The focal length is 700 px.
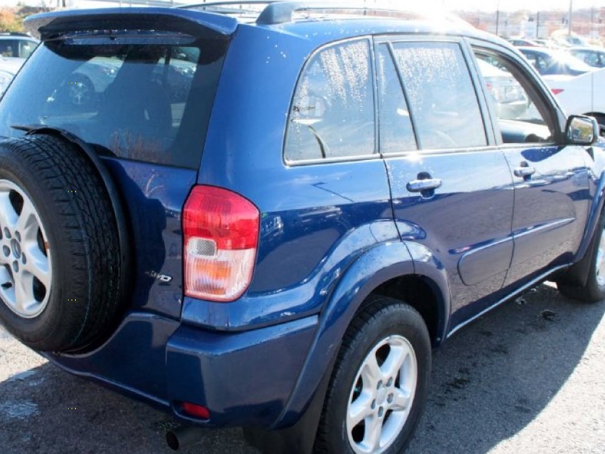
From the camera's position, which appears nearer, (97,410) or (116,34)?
(116,34)

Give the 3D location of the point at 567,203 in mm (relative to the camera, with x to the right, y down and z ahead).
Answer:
(1564, -139, 4175)

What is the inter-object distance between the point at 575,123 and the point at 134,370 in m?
3.01

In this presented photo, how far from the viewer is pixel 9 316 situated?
2666 mm

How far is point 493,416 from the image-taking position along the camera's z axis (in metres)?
3.43

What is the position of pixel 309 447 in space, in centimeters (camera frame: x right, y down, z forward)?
(3, 81, 260)

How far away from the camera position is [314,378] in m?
2.50

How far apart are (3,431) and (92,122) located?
1457mm

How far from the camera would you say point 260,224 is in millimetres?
2321

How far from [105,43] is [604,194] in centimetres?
332

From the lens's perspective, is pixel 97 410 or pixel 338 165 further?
pixel 97 410

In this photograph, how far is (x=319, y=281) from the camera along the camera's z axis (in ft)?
8.15

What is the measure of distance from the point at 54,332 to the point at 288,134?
1.07m

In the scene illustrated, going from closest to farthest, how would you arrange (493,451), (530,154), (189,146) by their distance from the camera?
(189,146), (493,451), (530,154)

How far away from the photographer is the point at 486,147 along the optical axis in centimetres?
349

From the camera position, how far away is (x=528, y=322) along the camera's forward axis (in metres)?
4.62

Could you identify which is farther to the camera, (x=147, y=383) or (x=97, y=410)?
(x=97, y=410)

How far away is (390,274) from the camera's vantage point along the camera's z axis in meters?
2.72

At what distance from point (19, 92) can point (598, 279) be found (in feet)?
12.6

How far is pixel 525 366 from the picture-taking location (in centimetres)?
397

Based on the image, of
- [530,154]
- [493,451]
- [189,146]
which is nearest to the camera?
[189,146]

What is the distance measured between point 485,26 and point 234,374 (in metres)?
72.6

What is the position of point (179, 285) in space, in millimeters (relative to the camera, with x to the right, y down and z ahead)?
(-415, 199, 2379)
